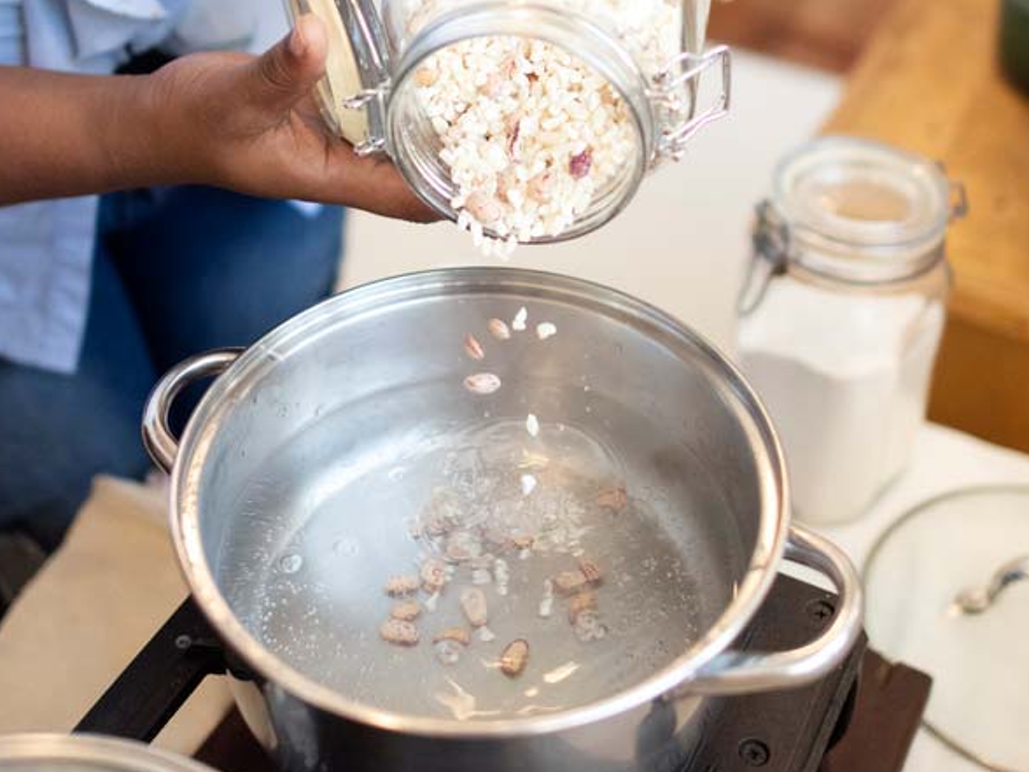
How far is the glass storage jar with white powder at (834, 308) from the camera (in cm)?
87.6
